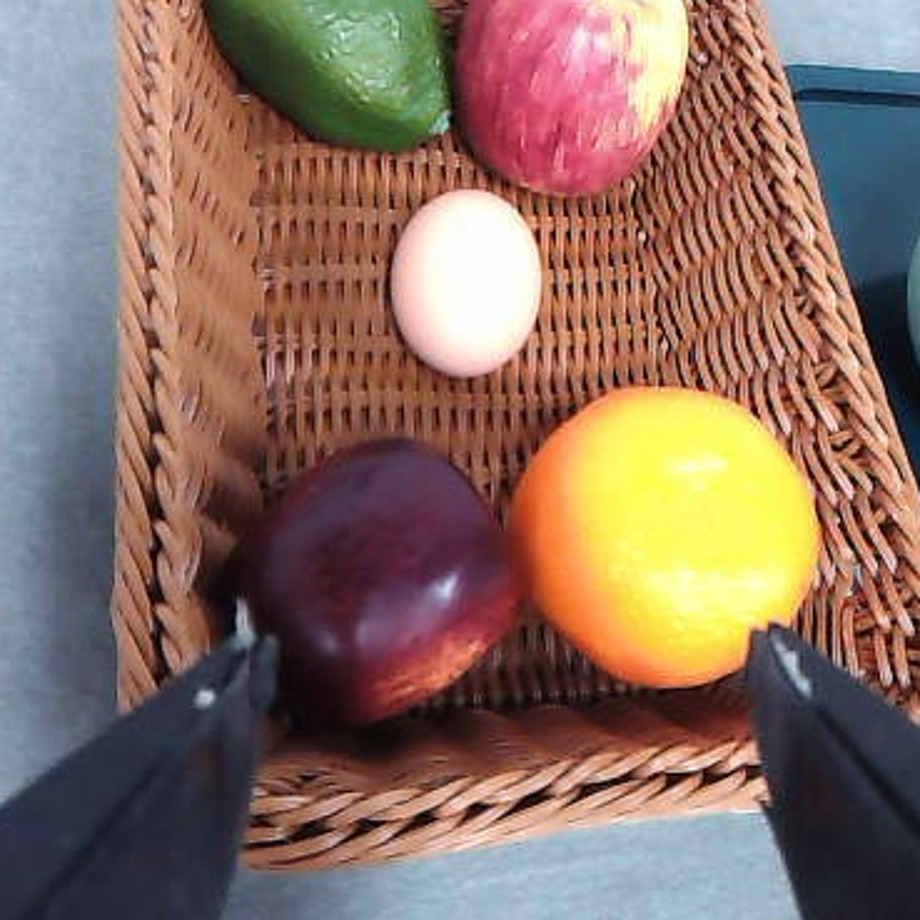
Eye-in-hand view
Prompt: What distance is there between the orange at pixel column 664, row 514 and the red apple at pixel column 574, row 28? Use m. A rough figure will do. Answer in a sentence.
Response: The real-world distance between the orange at pixel column 664, row 514 and the red apple at pixel column 574, row 28 is approximately 0.14 m.

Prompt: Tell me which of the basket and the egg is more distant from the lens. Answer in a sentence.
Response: Between the basket and the egg, the object deeper in the scene is the basket.

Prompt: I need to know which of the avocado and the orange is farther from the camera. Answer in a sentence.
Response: Of the avocado and the orange, the camera is farther from the avocado.

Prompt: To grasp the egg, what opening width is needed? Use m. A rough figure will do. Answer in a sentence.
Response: The physical width of the egg comes out to 0.04 m.

